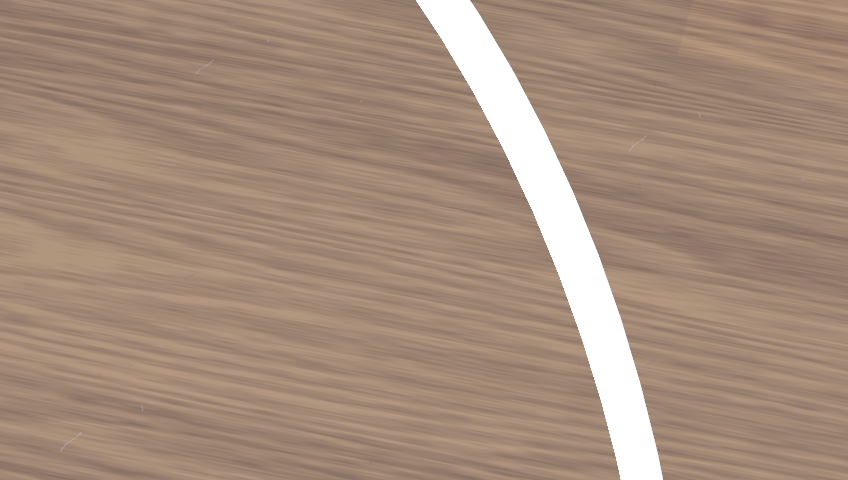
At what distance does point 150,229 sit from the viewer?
75.34 inches

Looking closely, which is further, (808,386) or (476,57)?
(808,386)

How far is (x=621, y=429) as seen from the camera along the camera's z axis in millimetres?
547

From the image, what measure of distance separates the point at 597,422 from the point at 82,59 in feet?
1.77

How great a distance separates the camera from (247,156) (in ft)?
6.41

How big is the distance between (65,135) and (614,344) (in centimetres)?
147.3

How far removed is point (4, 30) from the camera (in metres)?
2.03

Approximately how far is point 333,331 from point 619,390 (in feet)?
4.34

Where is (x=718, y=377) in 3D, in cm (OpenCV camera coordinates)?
(22.2, 10.3, 183.1)

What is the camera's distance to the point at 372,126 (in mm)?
1968

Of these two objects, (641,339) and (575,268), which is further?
(641,339)

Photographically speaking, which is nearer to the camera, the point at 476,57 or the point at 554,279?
the point at 476,57

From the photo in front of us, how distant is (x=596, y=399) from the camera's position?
1822mm

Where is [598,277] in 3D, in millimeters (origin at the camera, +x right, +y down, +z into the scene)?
(38, 8, 529)

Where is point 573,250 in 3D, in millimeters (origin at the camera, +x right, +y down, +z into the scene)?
(32, 2, 525)

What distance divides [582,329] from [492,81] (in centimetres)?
5.9

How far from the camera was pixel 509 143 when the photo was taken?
1.705 ft

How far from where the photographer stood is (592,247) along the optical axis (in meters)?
0.53

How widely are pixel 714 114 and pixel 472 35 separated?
147.0 centimetres

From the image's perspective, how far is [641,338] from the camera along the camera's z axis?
72.89 inches
